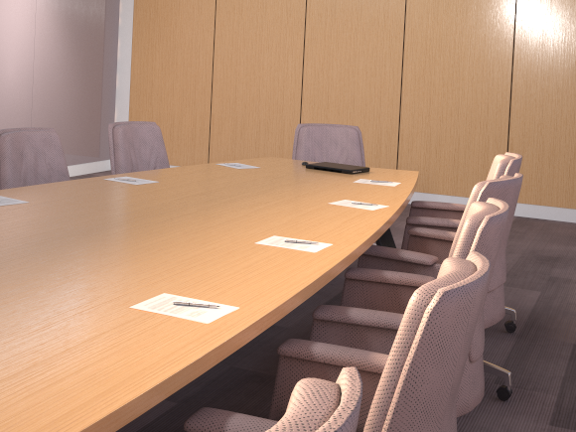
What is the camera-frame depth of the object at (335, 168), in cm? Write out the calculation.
Opposite edges: (302, 163), (369, 171)
Actual span parallel to the image plane: about 40.8 cm
Apparent span = sqrt((369 - 302)^2 + (171 - 163)^2) = 67 px
Focal length: about 880 px
Depth = focal length * actual span / apparent span = 880 * 40.8 / 67 = 535.9 cm
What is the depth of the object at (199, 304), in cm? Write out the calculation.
Opposite edges: (173, 302), (219, 306)
Actual span parallel to the image plane: about 11.8 cm
Apparent span = sqrt((219 - 173)^2 + (306 - 302)^2) = 46 px
Depth = focal length * actual span / apparent span = 880 * 11.8 / 46 = 225.7 cm
